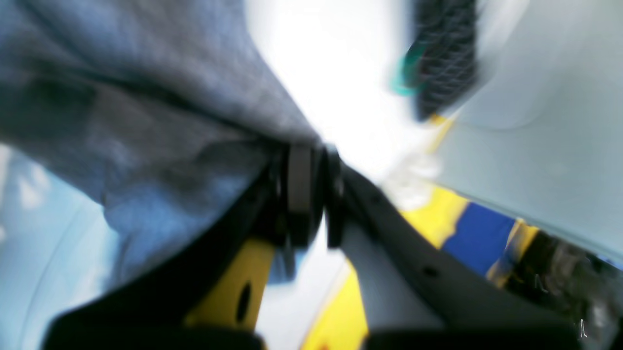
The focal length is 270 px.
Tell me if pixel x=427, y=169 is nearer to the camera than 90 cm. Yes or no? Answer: yes
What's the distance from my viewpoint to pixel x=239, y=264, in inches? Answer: 2.5 in from the camera.
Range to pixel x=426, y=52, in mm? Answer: Maybe 327 mm.
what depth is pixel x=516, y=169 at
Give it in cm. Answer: That's 36.8 cm.
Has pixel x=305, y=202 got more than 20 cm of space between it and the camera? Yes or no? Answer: no
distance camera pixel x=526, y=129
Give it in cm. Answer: I'd say 37.3 cm.
